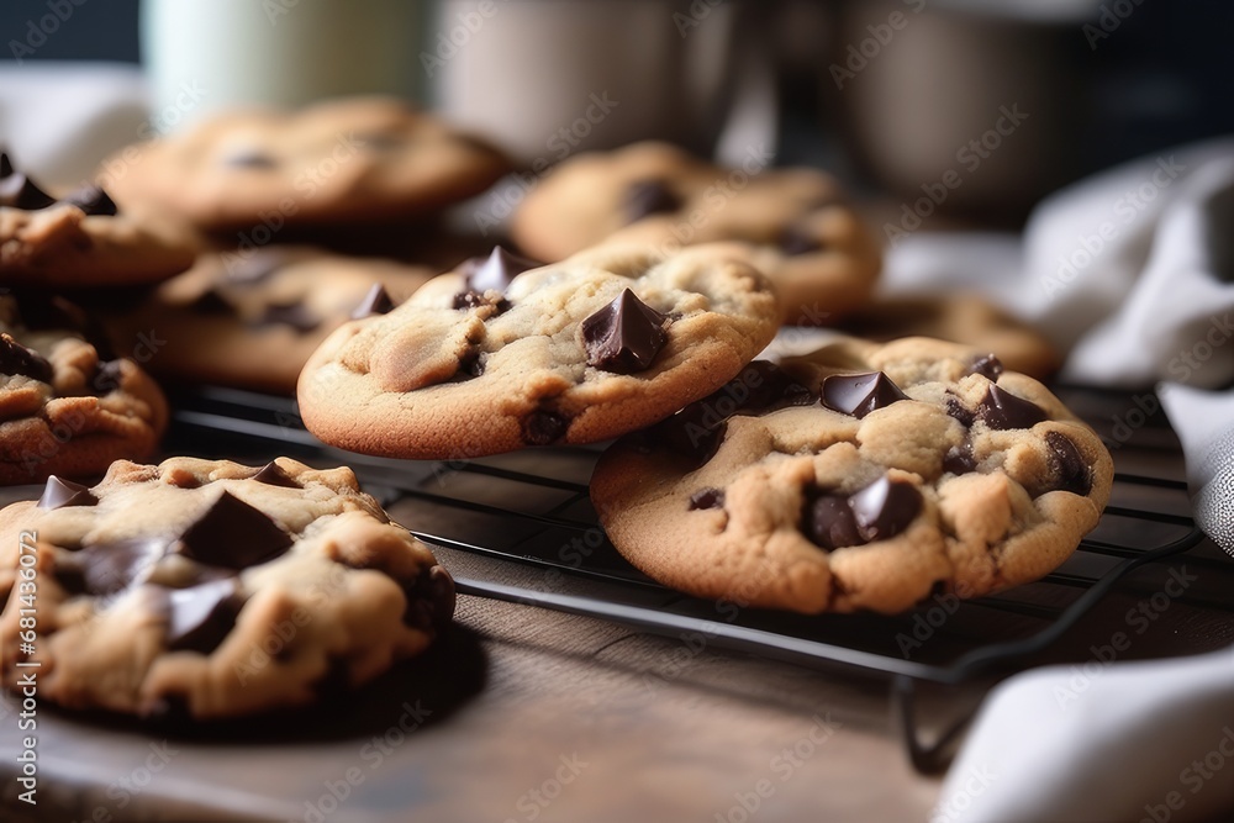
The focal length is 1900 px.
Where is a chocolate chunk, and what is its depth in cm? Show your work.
Pixel: (233, 536)
Edge pixels: (180, 536), (290, 537)
Apparent span = √((290 − 180)² + (537 − 536)²) = 110 px
True span ≈ 1.7 cm
Depth = focal length × true span / apparent span = 1900 × 1.7 / 110 = 29.4 cm
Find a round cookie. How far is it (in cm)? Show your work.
Pixel: (858, 483)
Edge pixels: (595, 501), (1109, 460)
Apparent span = √((1109 − 595)² + (501 − 460)²) = 516 px
True span ≈ 8.5 cm
Depth = focal length × true span / apparent span = 1900 × 8.5 / 516 = 31.3 cm
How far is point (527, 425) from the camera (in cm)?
31.9
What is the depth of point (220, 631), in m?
0.284
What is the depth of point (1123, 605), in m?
0.329
